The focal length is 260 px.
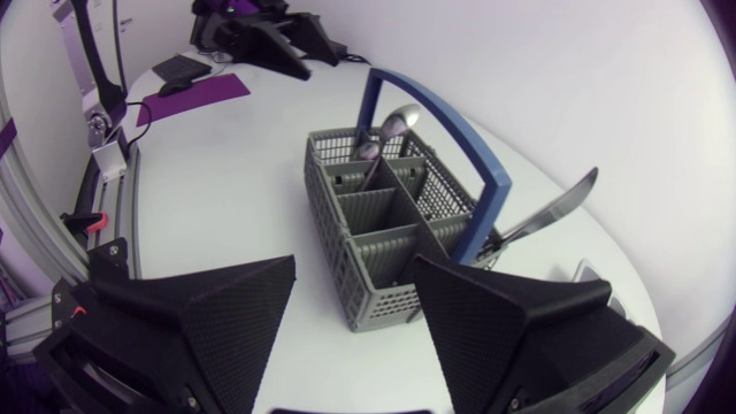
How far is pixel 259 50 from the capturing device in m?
0.220

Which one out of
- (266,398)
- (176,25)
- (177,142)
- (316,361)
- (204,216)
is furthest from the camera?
(176,25)

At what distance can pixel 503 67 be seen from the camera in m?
0.604

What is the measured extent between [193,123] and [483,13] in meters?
0.851

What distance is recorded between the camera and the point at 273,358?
0.221 meters

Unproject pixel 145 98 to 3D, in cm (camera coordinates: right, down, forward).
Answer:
(-71.7, -32.4, 62.2)

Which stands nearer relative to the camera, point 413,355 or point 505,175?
point 505,175

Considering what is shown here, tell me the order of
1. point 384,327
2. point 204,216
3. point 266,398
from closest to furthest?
1. point 266,398
2. point 384,327
3. point 204,216

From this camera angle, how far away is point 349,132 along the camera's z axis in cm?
35.5

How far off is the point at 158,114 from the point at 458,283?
0.792m

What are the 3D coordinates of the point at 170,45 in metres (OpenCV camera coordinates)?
(-1.209, -0.962, 1.161)

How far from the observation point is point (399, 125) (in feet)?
0.929

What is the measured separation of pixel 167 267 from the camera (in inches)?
10.54

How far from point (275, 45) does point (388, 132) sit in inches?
6.14

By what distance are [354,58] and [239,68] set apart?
0.493m

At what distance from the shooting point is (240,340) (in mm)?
64

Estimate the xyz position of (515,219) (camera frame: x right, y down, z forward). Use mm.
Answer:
(303, 48, 434)

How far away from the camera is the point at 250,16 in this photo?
0.681ft

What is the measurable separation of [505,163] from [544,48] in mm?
347

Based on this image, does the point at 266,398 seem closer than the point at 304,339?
Yes

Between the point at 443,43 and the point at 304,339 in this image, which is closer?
the point at 304,339

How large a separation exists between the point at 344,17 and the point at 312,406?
136.4cm

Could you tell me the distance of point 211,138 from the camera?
487mm
